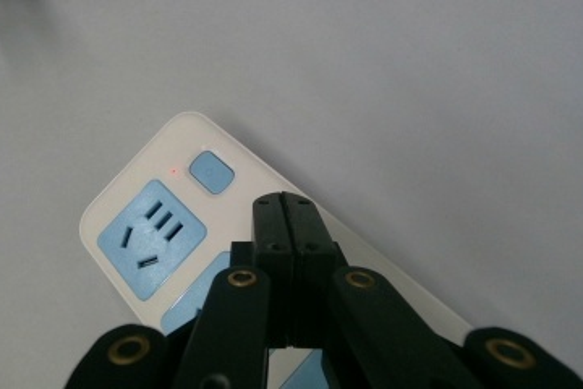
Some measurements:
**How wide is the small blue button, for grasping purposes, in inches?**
0.5 inches.

